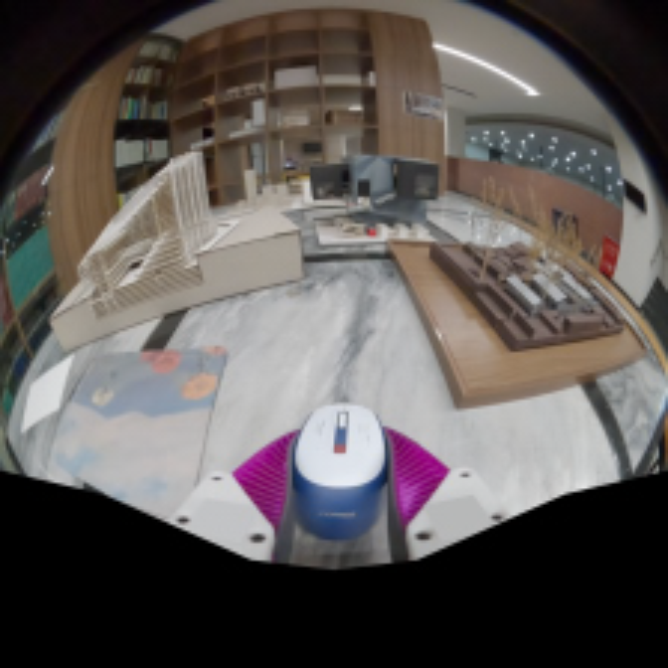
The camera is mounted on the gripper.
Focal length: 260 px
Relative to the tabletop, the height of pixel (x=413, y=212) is 2.7 inches.
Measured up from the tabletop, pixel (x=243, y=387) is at 0.0 inches.
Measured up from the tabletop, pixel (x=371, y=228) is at 1.1 inches.
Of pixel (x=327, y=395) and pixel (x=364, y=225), pixel (x=364, y=225) is higher.
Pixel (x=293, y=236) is 3.1 inches above the tabletop.
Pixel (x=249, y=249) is 2.8 inches above the tabletop.
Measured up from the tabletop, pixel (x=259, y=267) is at 1.5 inches.
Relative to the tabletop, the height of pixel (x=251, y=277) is 1.0 inches.
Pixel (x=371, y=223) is 1.5 inches above the tabletop.
